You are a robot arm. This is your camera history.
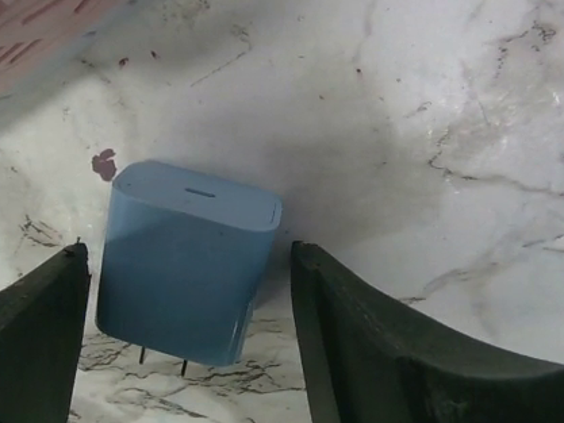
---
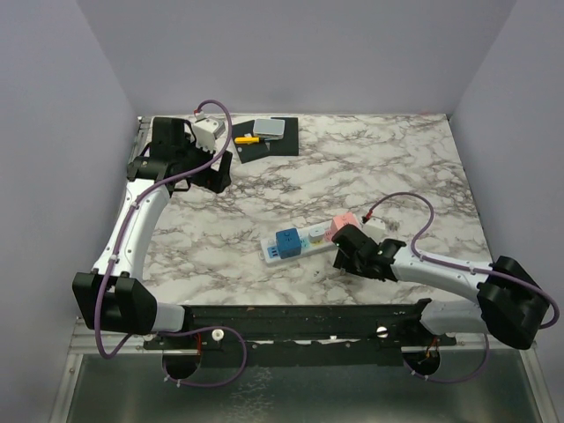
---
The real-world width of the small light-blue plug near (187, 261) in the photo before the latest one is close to 1.6 inches.
